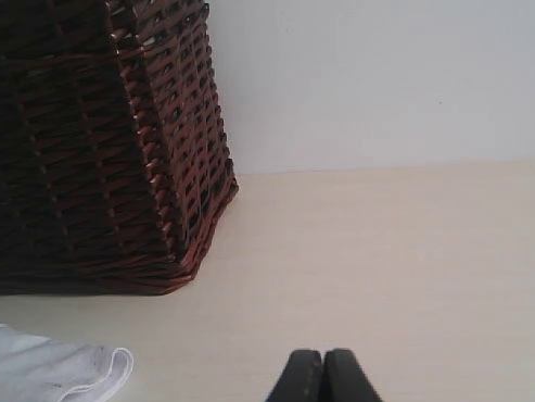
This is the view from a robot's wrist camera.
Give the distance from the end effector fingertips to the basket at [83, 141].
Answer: Approximately 36.3 centimeters.
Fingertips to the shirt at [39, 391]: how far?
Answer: I estimate 31.5 centimeters.
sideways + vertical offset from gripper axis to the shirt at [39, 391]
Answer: Move the gripper 18.5 centimeters left and 15.1 centimeters down.
